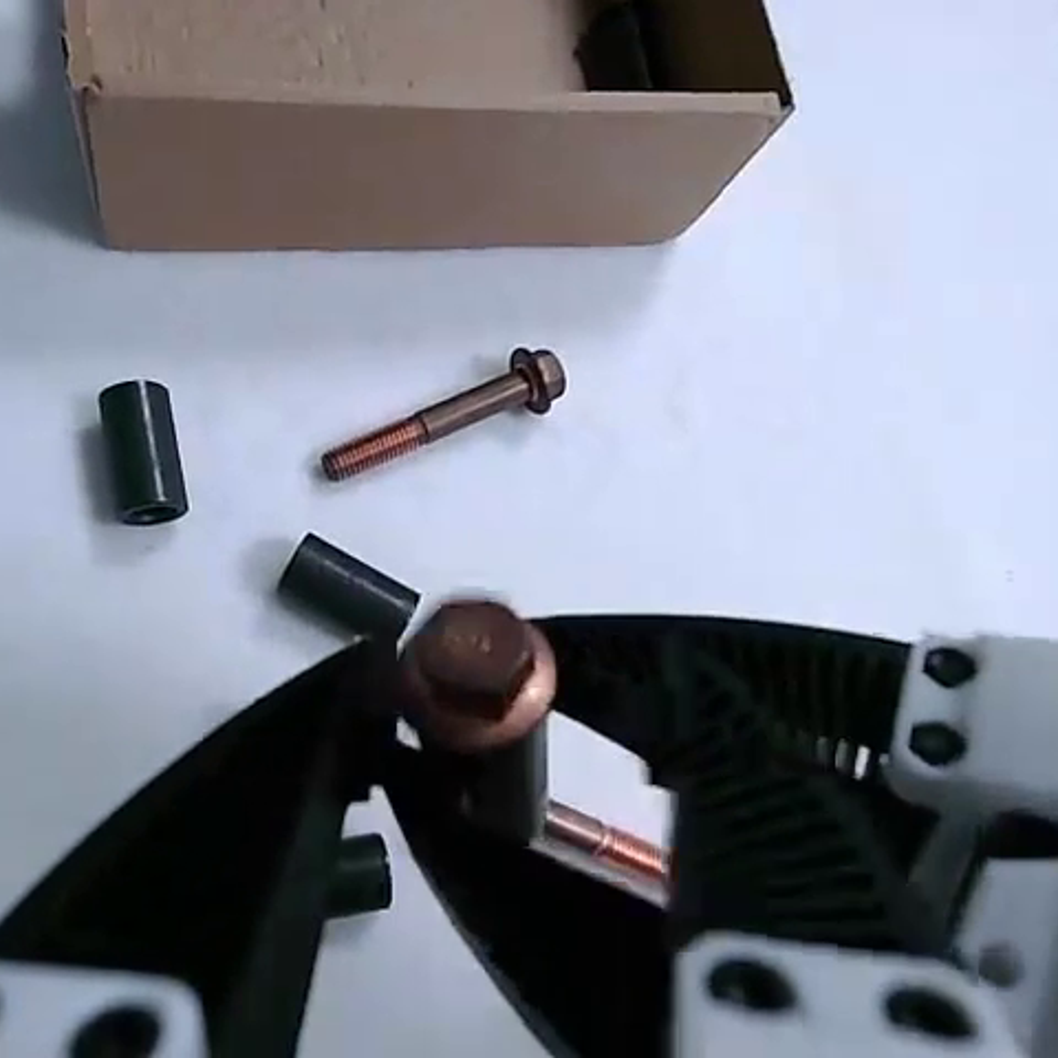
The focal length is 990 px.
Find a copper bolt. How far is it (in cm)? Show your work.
Pixel: (534, 380)
Opposite edges: (348, 441), (562, 371)
Apparent span = sqrt((562 - 348)**2 + (441 - 371)**2) = 225 px
True span ~ 6.5 cm
Distance = focal length * true span / apparent span = 990 * 6.5 / 225 = 28.6 cm
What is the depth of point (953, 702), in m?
0.13
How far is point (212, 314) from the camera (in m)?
0.29
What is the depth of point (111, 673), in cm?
24.6
